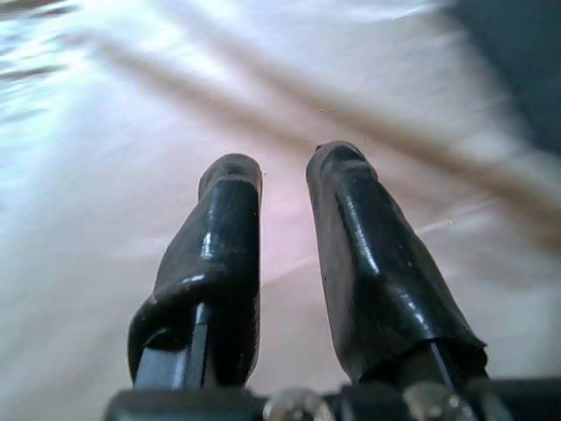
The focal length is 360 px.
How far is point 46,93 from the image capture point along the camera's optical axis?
23.9cm

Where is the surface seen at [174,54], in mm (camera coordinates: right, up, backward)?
(-71, 107, -244)

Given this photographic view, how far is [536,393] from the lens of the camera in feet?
0.183

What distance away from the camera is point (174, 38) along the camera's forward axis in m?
0.251

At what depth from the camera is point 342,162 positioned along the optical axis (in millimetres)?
79

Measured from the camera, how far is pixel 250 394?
0.056m

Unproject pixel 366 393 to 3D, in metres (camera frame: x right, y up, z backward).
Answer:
(0.016, -0.033, -0.061)

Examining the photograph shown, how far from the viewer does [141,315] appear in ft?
0.220

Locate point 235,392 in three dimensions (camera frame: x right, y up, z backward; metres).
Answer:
(-0.007, -0.030, -0.056)

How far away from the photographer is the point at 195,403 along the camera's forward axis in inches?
2.14

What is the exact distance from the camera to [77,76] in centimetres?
24.2

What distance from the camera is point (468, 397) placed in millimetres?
59
